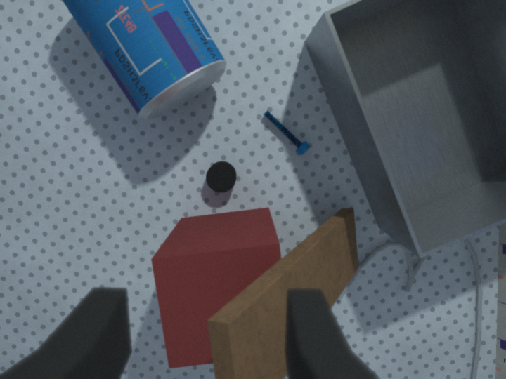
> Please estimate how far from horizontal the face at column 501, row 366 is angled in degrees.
~58°.
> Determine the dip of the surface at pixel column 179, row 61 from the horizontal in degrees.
~17°.
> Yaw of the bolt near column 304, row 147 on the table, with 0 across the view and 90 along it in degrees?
~43°.
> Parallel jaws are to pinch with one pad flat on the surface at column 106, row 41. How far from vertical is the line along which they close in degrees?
~39°.
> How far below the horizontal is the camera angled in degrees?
~82°.
